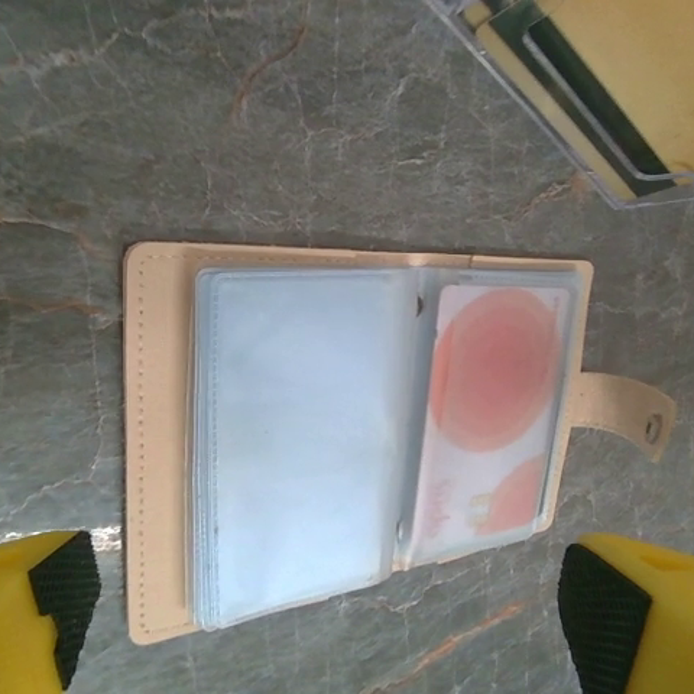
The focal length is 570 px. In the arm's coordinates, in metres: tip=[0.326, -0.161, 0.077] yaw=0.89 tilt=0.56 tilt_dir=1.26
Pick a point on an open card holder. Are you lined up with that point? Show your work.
Open card holder: pixel (300, 448)
Spot straight below the gripper: (213, 438)
Error right in the image ≈ 0.023 m
Error up in the image ≈ -0.008 m
Image right, in the arm's axes = (cos(yaw), sin(yaw)) = (cos(0.89), sin(0.89)) = (0.629, 0.777)
Image up, in the arm's axes = (-sin(yaw), cos(yaw)) = (-0.777, 0.629)
Move = error right × image right + error up × image up = 0.023 × (0.629, 0.777) + (-0.008) × (-0.777, 0.629) = (0.021, 0.013) m
New position = tip + move = (0.326, -0.161) + (0.021, 0.013) = (0.347, -0.148) m
Distance to move = √(0.021² + 0.013²) = 0.025 m
Lined up (within 0.02 m)? 0.025 ≥ 0.02, so no
